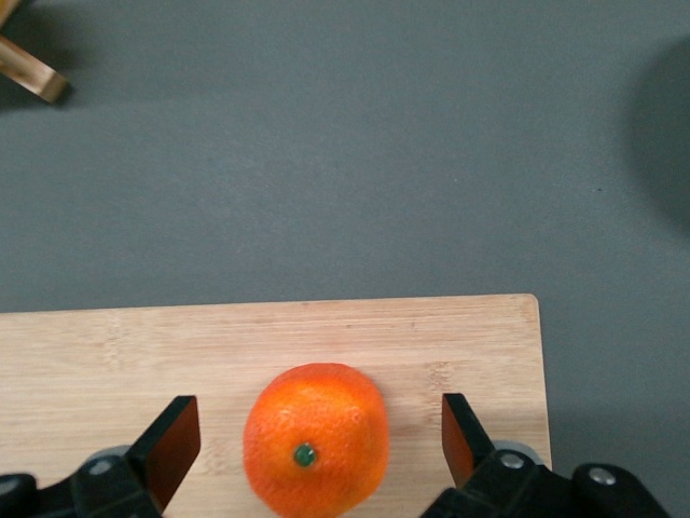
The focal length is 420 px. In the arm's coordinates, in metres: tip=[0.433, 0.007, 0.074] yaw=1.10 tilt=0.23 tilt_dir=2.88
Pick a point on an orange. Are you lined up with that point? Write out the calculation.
Orange: at (317, 438)
Spot straight below the gripper: (325, 415)
Offset right in the picture: about -0.003 m
Offset up in the picture: about -0.009 m
Picture right, in the arm's axes = (cos(yaw), sin(yaw)) = (cos(1.10), sin(1.10)) = (0.454, 0.891)
Picture up, in the arm's axes = (-sin(yaw), cos(yaw)) = (-0.891, 0.454)
Move = offset right * picture right + offset up * picture up = -0.003 * (0.454, 0.891) + (-0.009) * (-0.891, 0.454) = (0.007, -0.007) m
Goal = tip + move = (0.433, 0.007) + (0.007, -0.007) = (0.440, 0.000) m
Distance to move = sqrt(0.007^2 + (-0.007)^2) = 0.010 m
Lined up (within 0.02 m)? 0.010 < 0.02, so yes
